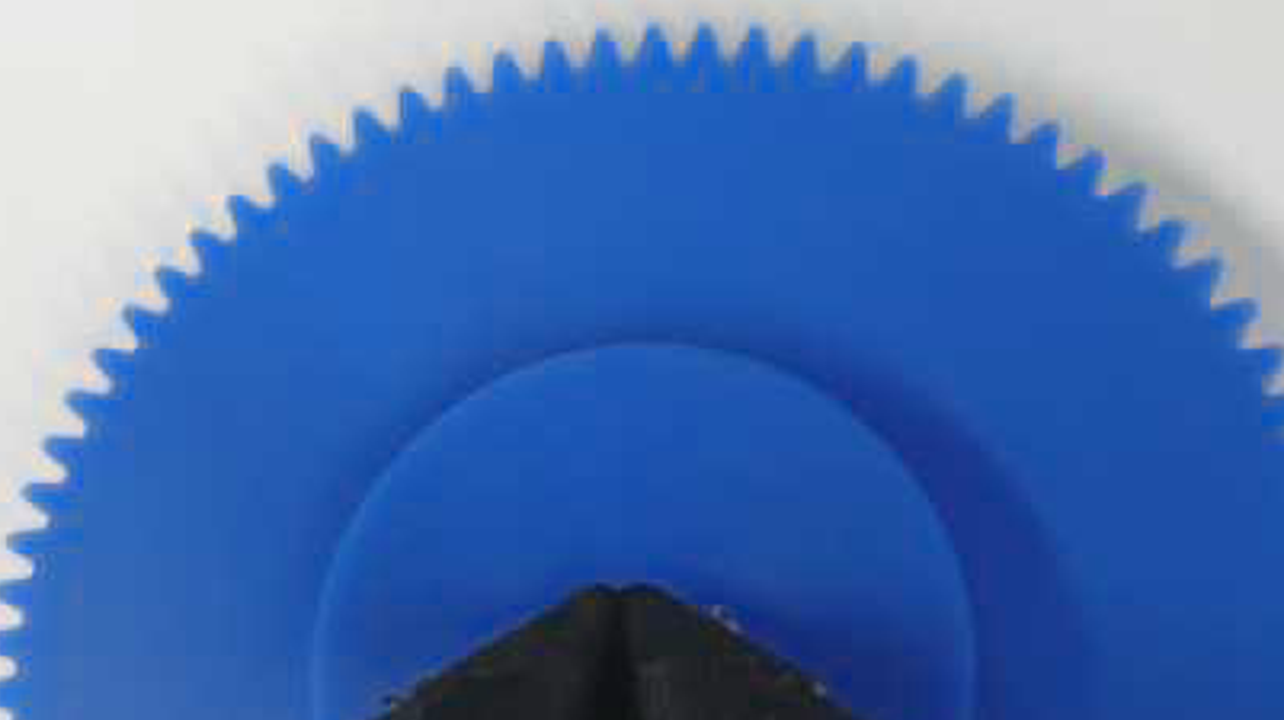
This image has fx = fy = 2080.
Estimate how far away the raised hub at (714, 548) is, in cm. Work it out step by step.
Physical size ≈ 5.0 cm
Edge pixels: (348, 532), (963, 560)
Size in the image = √((963 − 348)² + (560 − 532)²) = 616 px
Depth = focal length × physical size / size in the image = 2080 × 5.0 / 616 = 16.9 cm
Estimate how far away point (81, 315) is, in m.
0.196
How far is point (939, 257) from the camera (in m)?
0.172
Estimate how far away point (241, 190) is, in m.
0.192
